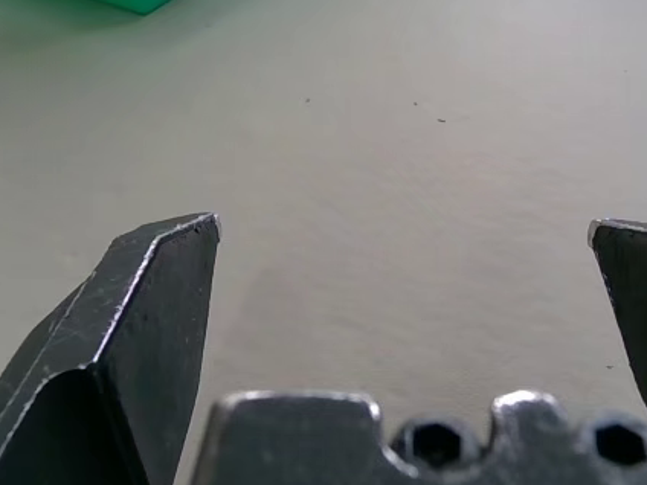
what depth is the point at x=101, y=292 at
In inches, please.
2.7 inches

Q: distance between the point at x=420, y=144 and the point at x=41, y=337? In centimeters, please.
11.6 centimeters

